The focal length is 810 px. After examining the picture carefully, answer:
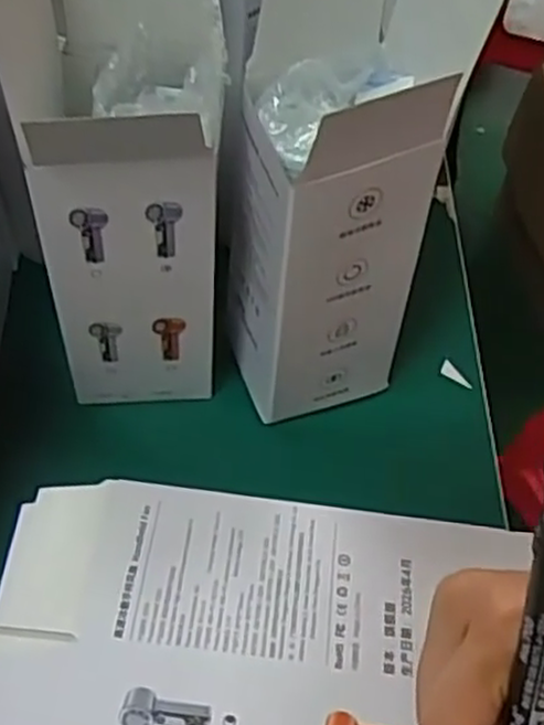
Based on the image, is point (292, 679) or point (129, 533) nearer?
point (292, 679)

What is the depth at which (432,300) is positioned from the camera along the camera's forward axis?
493 millimetres

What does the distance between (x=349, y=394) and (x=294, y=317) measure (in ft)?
0.287

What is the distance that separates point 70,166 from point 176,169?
0.039 m

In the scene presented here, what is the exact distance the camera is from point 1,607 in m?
0.304

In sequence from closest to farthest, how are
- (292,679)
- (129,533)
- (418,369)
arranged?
(292,679) < (129,533) < (418,369)

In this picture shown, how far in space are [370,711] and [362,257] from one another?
0.599 feet

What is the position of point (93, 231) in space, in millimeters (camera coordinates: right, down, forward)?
(-72, -53, 328)

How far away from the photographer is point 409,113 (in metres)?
0.295

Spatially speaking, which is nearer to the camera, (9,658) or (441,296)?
(9,658)

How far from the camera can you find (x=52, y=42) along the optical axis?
1.059ft

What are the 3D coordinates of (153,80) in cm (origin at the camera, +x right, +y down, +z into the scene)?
(-4.9, -11.7, 34.0)

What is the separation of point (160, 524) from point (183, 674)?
0.199 ft

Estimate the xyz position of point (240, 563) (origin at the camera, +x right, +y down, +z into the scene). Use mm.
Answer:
(-13, 79, 319)

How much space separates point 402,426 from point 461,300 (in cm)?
10.6

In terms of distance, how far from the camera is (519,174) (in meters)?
1.348

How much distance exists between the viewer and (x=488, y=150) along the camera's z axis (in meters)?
1.715

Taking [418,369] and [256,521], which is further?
[418,369]

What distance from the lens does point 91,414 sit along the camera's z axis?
1.417 feet

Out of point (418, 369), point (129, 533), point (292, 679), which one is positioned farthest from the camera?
point (418, 369)

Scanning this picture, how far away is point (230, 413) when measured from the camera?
1.434 feet

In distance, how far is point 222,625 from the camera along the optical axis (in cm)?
30.2

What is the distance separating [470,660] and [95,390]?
0.805 ft
